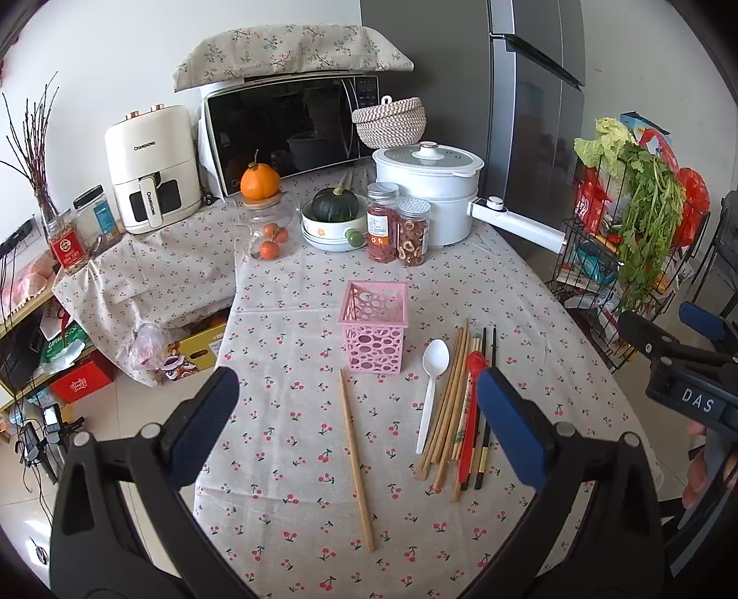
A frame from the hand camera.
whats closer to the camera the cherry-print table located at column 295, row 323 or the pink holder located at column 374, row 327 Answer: pink holder
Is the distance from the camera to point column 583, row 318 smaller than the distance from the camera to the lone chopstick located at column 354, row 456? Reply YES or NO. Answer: NO.
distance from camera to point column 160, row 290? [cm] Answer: 59.2
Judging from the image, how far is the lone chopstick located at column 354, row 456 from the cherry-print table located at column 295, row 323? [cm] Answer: 23.1
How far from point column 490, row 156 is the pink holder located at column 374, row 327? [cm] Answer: 62.2
